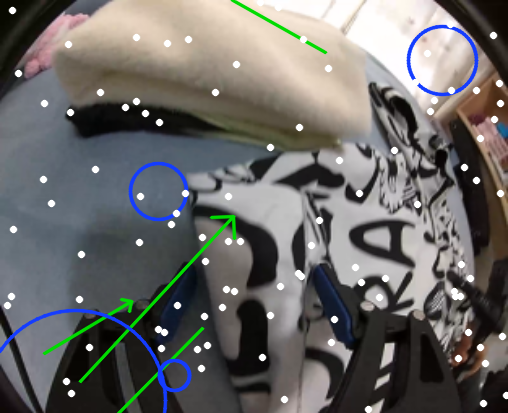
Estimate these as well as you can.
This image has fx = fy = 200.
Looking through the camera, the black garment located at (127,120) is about 116 mm away.
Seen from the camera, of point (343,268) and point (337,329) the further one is point (343,268).
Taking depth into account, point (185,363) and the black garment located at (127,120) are 170 mm apart.
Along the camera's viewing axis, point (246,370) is 77 mm out.
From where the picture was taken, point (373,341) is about 48 mm away.
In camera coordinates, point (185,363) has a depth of 80 mm.
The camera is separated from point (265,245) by 101 mm.
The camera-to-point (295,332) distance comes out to 89 mm.
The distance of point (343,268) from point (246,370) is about 90 mm.
